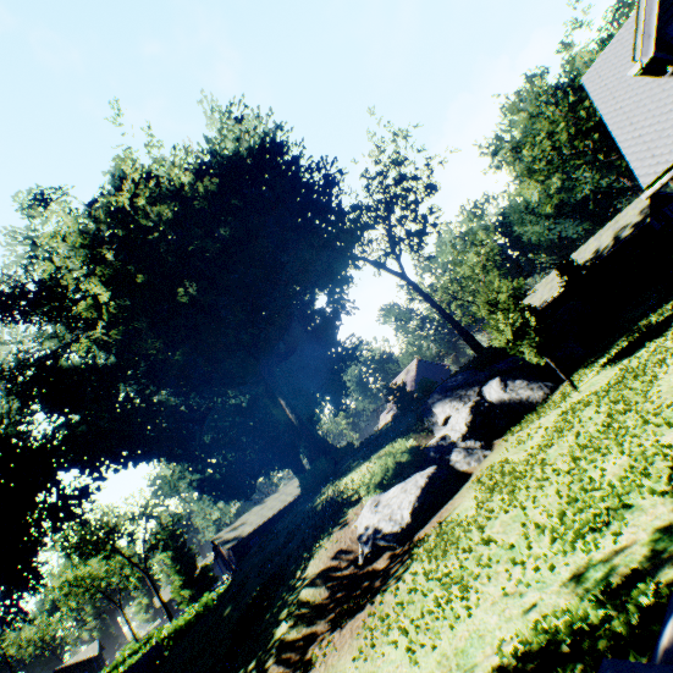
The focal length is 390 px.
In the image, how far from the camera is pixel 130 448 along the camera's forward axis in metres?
25.5

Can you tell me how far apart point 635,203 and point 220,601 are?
46837 millimetres

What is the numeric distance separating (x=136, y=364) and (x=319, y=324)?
21.7m

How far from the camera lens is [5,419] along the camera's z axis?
25300 millimetres

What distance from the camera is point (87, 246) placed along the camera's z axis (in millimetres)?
25501

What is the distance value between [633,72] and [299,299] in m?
32.4

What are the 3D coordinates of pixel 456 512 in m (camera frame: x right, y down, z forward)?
(3.35, 4.91, 11.26)

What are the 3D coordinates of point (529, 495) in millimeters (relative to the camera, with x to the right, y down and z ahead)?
(4134, 3380, 8600)

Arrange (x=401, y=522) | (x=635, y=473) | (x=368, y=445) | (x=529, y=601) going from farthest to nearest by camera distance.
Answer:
(x=368, y=445) → (x=401, y=522) → (x=635, y=473) → (x=529, y=601)

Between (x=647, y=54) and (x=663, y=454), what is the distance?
7833 mm

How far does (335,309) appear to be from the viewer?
128 ft

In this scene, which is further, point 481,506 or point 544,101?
point 544,101

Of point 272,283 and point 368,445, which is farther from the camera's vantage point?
point 272,283

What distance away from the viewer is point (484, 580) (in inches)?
266

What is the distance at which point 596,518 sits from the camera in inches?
233

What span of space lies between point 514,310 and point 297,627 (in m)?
12.2

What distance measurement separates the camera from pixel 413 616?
24.3ft

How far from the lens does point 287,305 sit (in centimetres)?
3325

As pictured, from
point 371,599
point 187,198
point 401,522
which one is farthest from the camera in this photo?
point 187,198

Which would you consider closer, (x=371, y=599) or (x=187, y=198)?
(x=371, y=599)

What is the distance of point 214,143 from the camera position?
27.0 meters

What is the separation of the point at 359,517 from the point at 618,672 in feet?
42.4

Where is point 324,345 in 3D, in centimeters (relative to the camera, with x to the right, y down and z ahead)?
(-146, 86, 4536)
